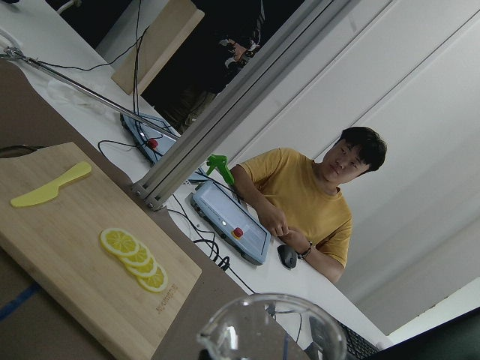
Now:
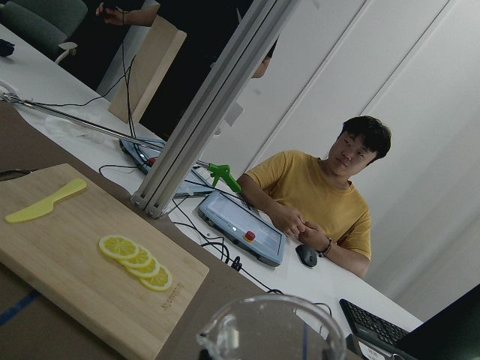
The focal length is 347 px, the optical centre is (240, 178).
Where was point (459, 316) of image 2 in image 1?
[426, 345]
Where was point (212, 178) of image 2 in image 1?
[208, 167]
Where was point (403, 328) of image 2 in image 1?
[365, 337]
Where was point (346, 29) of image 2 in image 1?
[360, 33]
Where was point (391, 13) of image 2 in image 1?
[407, 25]
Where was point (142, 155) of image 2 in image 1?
[142, 134]
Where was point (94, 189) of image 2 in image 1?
[98, 174]
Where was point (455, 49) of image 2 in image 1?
[461, 73]
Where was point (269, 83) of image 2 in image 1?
hidden
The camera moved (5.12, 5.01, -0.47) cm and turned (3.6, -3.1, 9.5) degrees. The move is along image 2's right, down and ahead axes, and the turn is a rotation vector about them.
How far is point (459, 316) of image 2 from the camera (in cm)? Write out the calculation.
Match in image 1: (426, 345)
Lens distortion: small
Without the rotation = (426, 345) rotated by (-3.6, 3.1, -9.5) degrees = (486, 342)
Shift in x = 486 - 459 = 27 px
Pixels from centre = 486 - 240 = 246 px
Depth = (focal length × move right - pixels from centre × move ahead) / shift = (347 × 5.12 - 246 × (-0.47)) / 27 = (1776.64 - (-115.62)) / 27 = 1892.26 / 27 = 70.1 cm
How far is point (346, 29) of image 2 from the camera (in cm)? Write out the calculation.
Match in image 1: (360, 33)
Lens distortion: small
Without the rotation = (360, 33) rotated by (-3.6, 3.1, -9.5) degrees = (354, 37)
Shift in x = 354 - 346 = 8 px, too small to triangulate
Depth by eye ≈ 226.8 cm
